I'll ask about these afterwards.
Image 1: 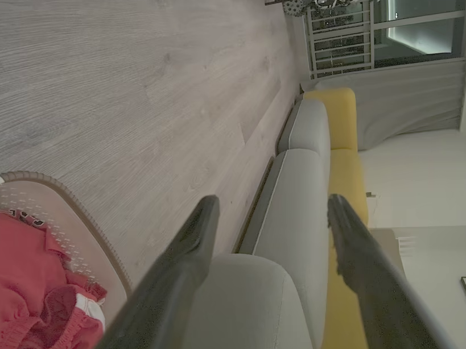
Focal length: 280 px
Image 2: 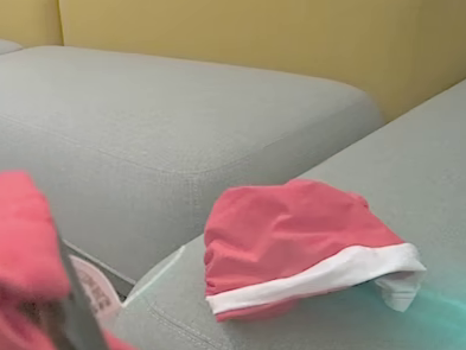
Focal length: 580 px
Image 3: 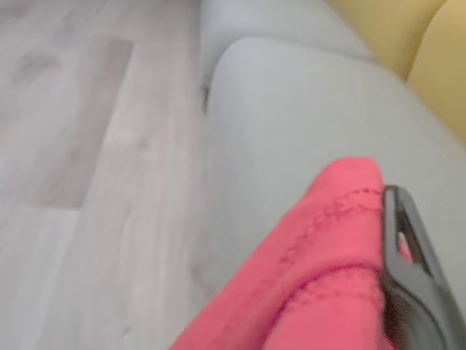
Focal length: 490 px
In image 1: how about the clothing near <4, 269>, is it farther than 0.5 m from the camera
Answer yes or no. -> no
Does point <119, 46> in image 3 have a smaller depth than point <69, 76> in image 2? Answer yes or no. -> no
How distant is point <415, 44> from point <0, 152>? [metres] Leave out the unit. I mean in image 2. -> 0.895
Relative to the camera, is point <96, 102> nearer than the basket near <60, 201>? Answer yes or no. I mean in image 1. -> no
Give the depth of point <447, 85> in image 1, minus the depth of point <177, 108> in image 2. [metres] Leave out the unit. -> 2.136
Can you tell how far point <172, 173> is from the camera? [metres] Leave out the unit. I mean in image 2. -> 0.962
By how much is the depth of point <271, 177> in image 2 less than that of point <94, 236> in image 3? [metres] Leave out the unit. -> 0.178
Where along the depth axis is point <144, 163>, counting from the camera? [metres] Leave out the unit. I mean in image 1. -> 0.772
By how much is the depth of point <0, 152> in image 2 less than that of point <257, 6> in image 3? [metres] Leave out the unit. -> 0.576
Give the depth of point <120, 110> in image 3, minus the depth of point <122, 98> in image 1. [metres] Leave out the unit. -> 1.036
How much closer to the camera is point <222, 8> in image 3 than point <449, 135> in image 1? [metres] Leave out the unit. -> 1.668
